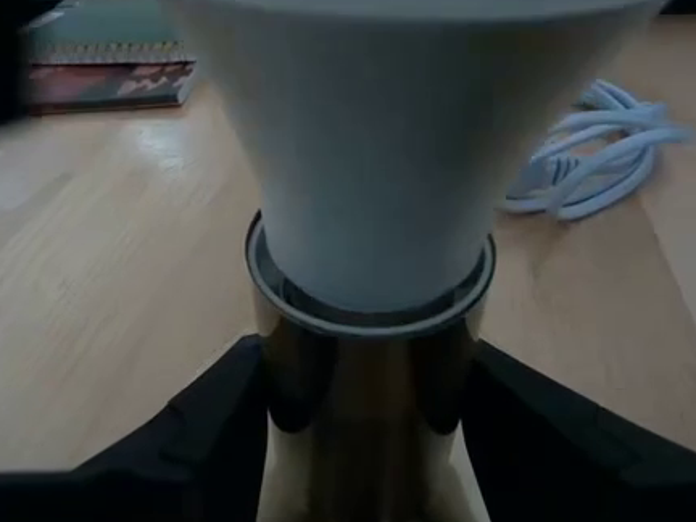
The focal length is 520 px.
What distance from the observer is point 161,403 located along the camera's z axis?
15.4 centimetres

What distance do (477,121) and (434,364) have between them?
41 millimetres

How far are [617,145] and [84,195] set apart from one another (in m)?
0.234

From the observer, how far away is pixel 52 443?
0.145 m

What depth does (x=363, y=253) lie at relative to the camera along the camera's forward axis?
67 mm

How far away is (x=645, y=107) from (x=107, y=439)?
0.256 m

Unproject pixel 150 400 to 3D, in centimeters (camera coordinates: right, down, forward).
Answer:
(-6.1, 4.3, 15.5)

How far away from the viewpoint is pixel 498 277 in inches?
7.64

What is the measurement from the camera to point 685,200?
0.738 feet

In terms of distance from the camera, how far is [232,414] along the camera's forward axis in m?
0.071

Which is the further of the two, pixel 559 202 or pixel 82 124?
pixel 82 124

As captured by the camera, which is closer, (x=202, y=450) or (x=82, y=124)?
(x=202, y=450)

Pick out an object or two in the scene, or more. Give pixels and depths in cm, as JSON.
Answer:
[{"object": "bulb", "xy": [377, 137], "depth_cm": 5.2}]

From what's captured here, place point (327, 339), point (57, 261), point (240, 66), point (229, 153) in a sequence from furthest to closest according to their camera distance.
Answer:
point (229, 153) → point (57, 261) → point (327, 339) → point (240, 66)

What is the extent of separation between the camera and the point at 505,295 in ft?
0.615

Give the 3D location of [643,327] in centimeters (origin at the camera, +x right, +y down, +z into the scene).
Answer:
(9.6, 2.2, 17.5)

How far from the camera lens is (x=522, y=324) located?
0.581 ft

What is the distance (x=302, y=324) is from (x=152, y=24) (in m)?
0.399
